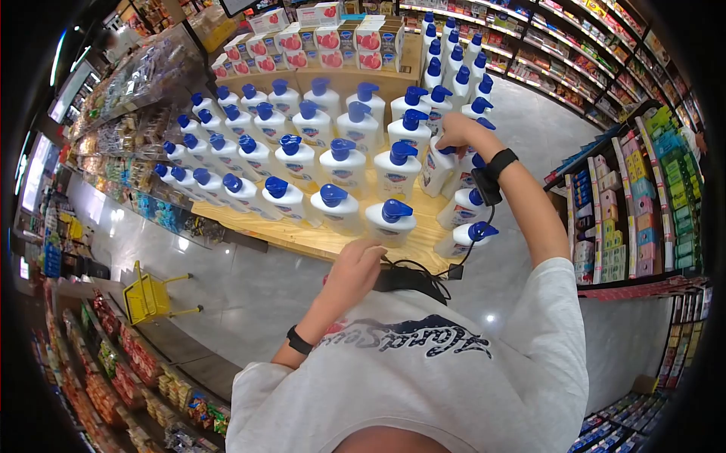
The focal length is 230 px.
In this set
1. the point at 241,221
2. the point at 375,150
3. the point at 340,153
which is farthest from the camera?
the point at 241,221

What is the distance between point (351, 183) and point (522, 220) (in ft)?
1.28

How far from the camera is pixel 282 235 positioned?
0.65 meters

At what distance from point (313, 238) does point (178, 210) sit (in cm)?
87.6

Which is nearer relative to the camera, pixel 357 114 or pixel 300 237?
pixel 357 114

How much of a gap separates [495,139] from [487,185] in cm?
7.7

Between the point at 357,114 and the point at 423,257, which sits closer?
the point at 357,114

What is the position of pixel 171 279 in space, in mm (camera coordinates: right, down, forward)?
(-1763, 500, 1532)

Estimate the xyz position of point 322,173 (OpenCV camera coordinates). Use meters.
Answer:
(-0.118, -0.142, 0.634)

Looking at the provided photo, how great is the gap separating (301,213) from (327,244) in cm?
13.9

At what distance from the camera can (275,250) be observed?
1.57 meters

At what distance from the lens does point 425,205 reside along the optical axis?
64.8cm

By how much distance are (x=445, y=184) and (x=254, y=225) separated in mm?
579

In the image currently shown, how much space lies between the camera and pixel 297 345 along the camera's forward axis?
35.2 cm

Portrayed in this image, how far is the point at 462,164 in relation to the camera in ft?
1.60

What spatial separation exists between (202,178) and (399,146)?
48.1cm

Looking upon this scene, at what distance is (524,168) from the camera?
28.3cm

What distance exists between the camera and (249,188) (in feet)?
1.57

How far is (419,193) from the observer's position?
651 mm

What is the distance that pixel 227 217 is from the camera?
27.22 inches

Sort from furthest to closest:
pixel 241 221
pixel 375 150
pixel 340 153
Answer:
pixel 241 221 → pixel 375 150 → pixel 340 153

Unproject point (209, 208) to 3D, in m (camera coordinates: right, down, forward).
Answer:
(-0.558, -0.059, 0.699)

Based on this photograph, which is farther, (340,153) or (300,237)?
(300,237)
